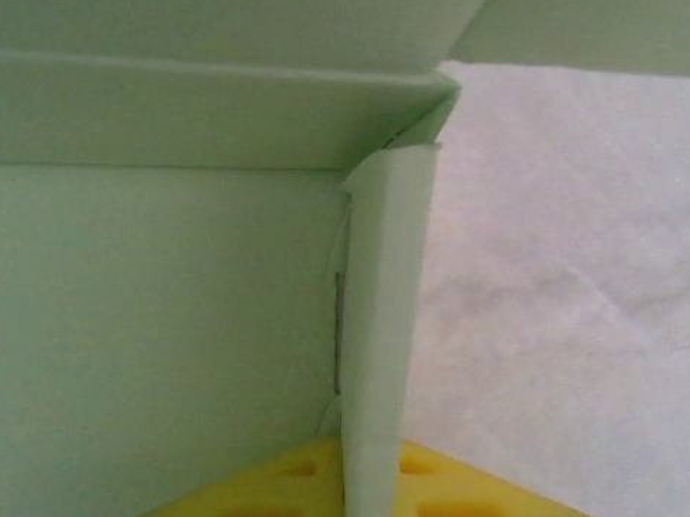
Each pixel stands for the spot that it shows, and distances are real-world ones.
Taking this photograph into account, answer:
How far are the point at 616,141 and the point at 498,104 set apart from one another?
2.6 centimetres

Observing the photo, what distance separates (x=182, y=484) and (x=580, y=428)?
73mm

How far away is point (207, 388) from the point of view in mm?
88

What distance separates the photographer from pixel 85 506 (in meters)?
0.086

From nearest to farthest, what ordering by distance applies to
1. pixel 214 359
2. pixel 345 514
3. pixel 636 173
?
1. pixel 345 514
2. pixel 214 359
3. pixel 636 173

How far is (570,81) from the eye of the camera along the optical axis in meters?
0.104

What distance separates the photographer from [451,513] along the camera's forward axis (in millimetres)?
72

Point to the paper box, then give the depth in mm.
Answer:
[109,380], 84 mm

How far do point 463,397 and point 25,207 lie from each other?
0.251ft

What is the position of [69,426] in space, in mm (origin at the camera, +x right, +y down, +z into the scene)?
(-40, 24, 84)

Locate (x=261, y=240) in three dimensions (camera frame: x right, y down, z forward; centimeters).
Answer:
(-1.3, -0.3, 8.8)

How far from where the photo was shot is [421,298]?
0.099 metres

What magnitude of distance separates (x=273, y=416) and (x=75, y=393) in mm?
29

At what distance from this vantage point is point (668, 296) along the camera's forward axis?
11.3 centimetres

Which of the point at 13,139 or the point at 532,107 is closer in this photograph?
the point at 13,139

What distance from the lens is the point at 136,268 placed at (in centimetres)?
8.4

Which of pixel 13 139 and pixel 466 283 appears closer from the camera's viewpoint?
pixel 13 139

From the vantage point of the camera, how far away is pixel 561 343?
10.7cm
